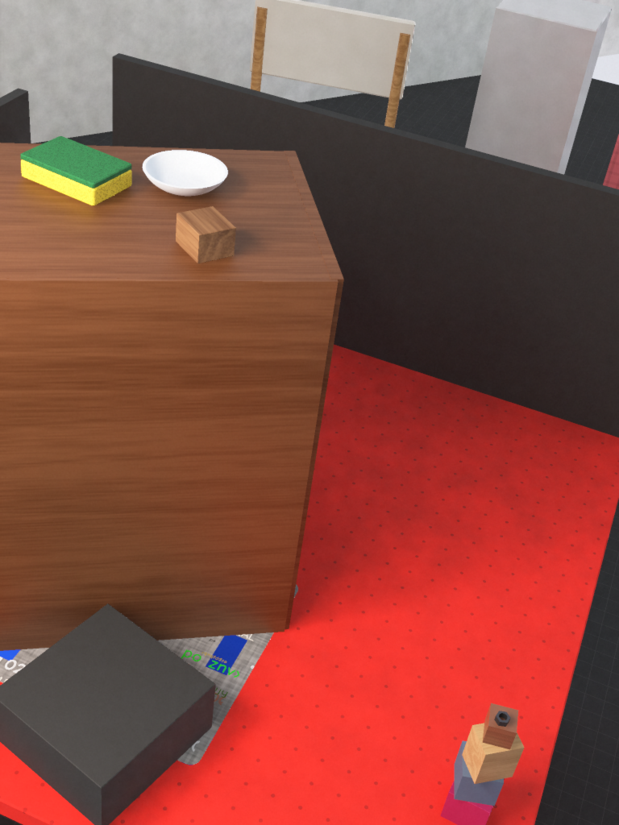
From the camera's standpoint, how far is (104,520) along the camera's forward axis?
1133mm

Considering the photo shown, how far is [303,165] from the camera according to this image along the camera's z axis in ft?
5.386

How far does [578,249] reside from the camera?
1545 mm

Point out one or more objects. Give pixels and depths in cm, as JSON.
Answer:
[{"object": "block", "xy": [497, 731], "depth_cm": 103.2}]

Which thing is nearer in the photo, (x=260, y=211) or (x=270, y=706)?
(x=260, y=211)

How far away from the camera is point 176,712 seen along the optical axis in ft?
3.622

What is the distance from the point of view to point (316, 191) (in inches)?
65.28

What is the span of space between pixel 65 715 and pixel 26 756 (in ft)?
0.249

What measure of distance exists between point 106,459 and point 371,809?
0.469m

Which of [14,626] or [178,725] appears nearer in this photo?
[178,725]

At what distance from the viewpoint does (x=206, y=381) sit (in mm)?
1040

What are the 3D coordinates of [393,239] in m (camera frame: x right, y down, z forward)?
(0.132, -0.270, 1.653)

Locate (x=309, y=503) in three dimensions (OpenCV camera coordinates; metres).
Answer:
(0.001, 0.129, 1.492)

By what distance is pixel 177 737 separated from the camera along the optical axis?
1.122 metres

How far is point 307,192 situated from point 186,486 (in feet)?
1.108

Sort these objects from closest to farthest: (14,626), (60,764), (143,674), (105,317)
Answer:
1. (105,317)
2. (60,764)
3. (143,674)
4. (14,626)

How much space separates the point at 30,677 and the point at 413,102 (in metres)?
3.848

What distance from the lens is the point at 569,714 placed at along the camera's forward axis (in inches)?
83.24
